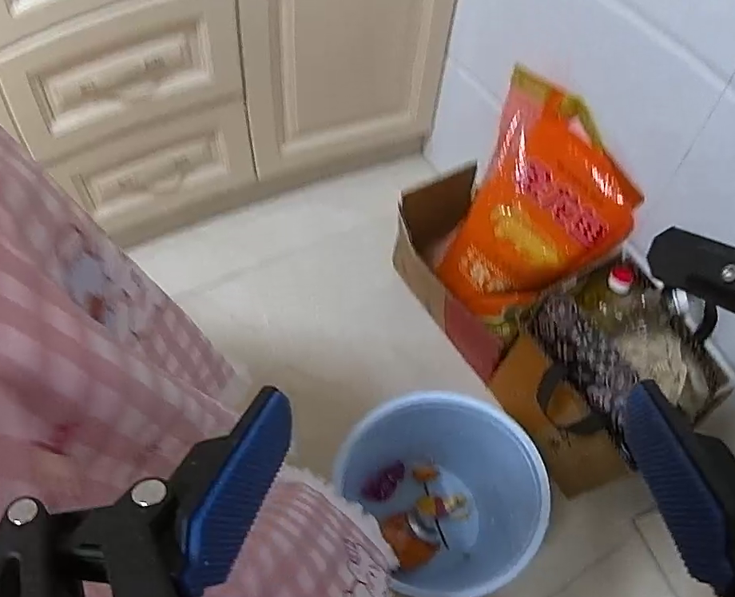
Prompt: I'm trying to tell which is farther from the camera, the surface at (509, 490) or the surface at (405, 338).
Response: surface at (405, 338)

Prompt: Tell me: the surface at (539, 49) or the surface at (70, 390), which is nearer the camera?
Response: surface at (70, 390)

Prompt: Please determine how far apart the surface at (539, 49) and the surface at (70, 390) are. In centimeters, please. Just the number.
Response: 76.7

